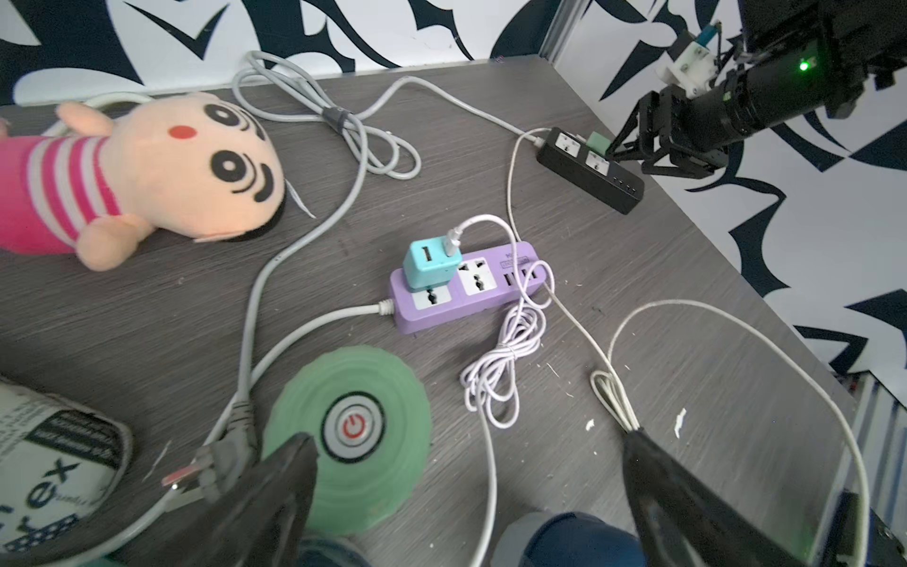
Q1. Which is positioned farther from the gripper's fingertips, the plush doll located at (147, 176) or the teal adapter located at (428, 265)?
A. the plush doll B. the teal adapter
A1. A.

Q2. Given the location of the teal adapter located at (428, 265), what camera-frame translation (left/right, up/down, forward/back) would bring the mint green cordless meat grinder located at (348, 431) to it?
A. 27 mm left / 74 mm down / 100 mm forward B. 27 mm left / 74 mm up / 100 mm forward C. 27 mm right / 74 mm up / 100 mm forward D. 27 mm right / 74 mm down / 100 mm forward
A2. C.

